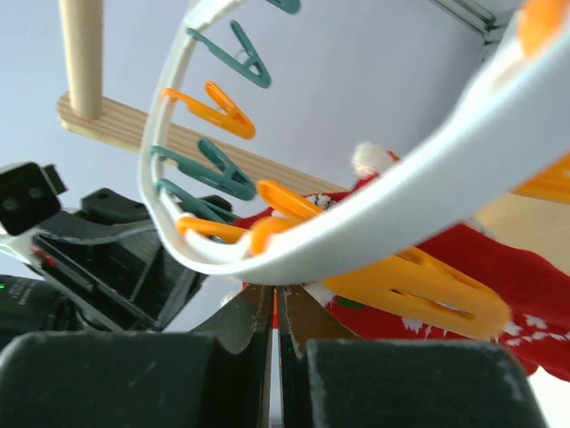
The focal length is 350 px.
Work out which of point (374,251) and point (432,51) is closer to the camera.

point (374,251)

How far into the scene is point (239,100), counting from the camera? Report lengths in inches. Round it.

24

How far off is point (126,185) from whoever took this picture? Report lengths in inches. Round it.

24

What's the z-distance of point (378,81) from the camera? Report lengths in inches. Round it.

26

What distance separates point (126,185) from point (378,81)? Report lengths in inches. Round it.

20

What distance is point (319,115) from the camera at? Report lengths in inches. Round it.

26

